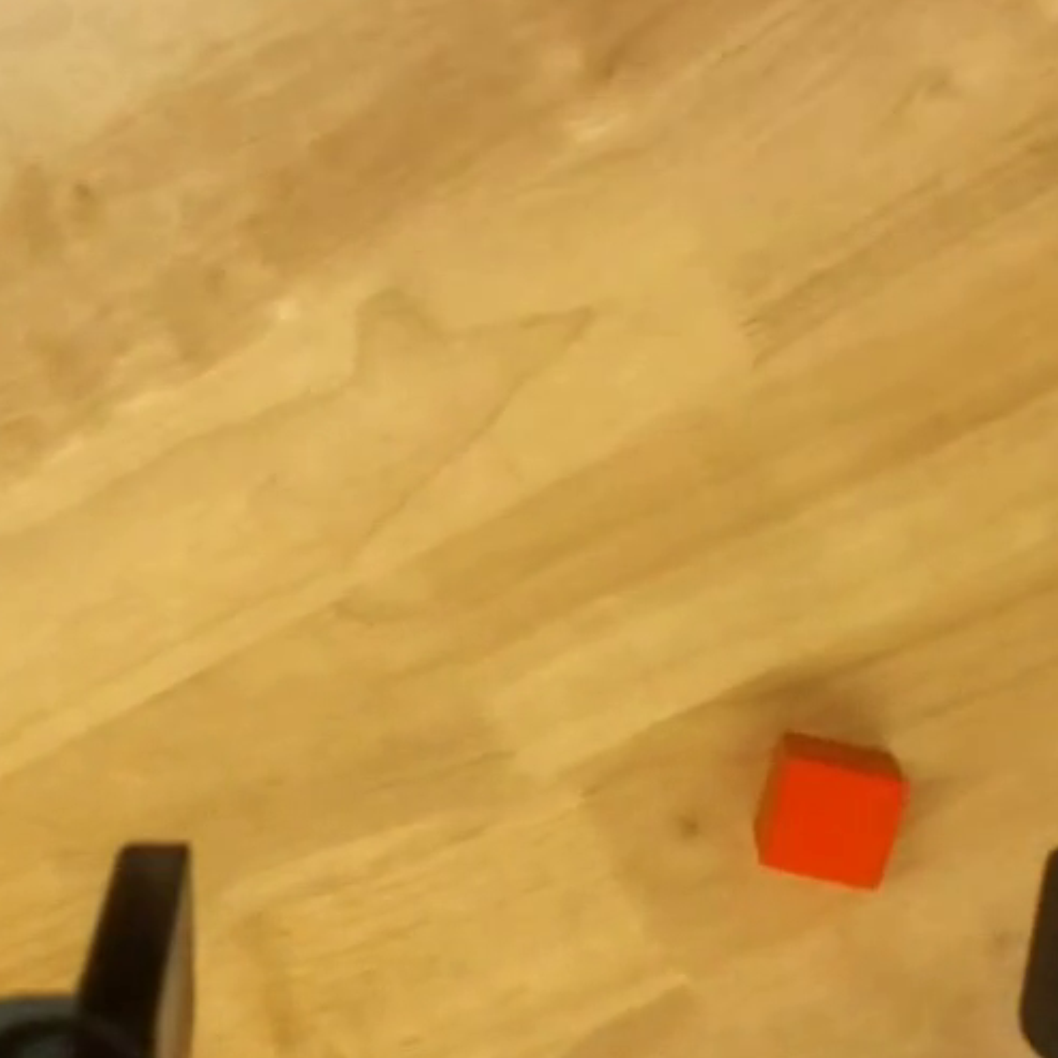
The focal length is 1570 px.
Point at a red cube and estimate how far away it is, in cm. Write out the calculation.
Location: (829, 812)
Opposite edges: (760, 795), (900, 827)
Apparent size = sqrt((900 - 760)^2 + (827 - 795)^2) = 144 px
Real size: about 3.7 cm
Depth = focal length * real size / apparent size = 1570 * 3.7 / 144 = 40.3 cm
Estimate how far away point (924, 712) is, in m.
0.44
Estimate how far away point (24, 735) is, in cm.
50.3
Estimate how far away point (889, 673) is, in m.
0.44
